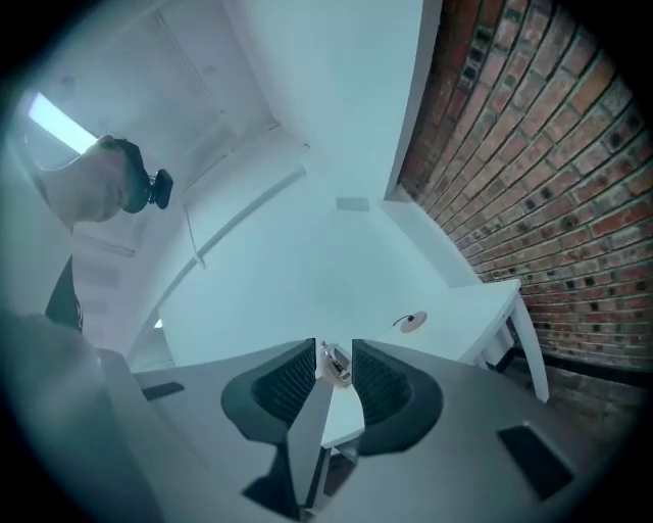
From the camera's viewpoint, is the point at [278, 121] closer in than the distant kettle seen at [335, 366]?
No
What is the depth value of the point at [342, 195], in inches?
36.8
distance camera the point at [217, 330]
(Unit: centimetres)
106.1
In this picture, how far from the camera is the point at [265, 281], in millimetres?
1067
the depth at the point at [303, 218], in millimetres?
1118
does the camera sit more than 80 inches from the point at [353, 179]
No
